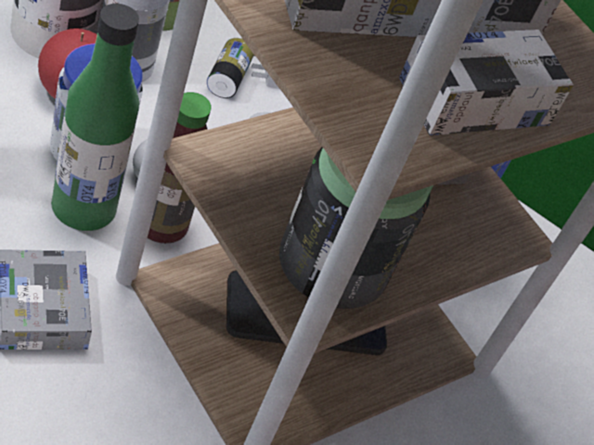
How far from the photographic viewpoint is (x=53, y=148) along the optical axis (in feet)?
3.661

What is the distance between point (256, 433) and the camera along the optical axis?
2.969 feet

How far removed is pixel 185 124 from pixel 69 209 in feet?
0.482

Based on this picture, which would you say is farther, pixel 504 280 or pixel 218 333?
pixel 504 280

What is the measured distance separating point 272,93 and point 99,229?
270mm

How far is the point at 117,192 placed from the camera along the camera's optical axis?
106.4cm

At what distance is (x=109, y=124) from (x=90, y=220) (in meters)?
0.124

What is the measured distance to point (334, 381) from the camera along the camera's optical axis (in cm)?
103.8

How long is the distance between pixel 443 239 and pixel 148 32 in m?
0.396

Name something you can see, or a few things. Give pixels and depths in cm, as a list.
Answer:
- box (497, 83): 74.6 cm
- bottle (98, 127): 98.1 cm

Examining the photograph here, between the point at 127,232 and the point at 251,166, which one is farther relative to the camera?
the point at 127,232

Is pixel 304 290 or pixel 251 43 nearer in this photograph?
pixel 251 43

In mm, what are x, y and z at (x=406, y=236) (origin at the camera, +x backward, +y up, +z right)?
(-820, -10, 75)

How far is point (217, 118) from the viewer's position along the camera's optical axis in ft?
3.988

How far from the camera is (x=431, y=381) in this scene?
3.493 feet

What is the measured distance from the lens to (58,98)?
3.515ft

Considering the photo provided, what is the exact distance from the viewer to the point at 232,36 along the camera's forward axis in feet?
4.264

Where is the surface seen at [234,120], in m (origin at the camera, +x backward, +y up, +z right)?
(-1.220, 0.104, -0.064)
